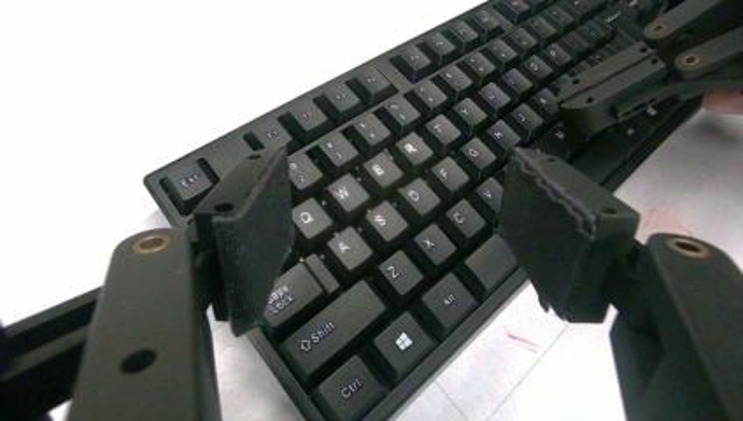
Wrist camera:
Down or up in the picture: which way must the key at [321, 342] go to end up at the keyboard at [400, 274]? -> up
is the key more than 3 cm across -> no
